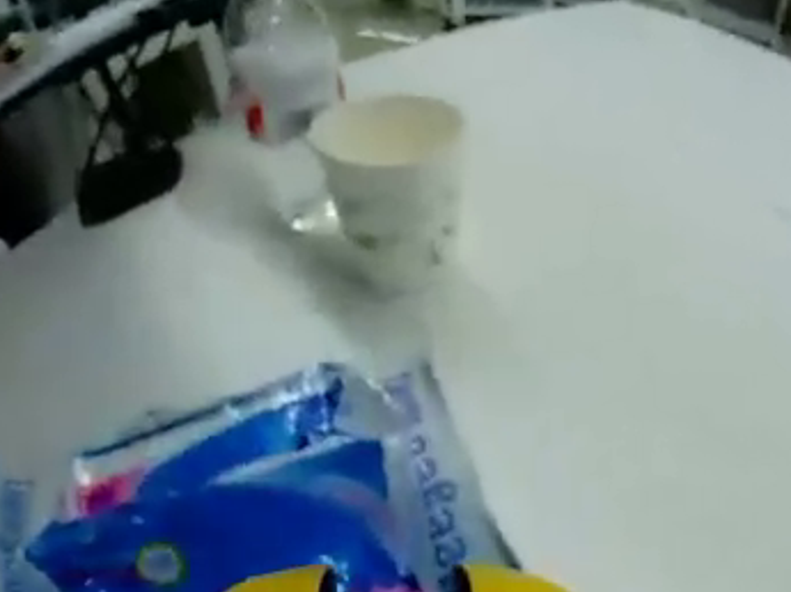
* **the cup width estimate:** 5.3 cm.
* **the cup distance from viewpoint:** 18.7 cm.
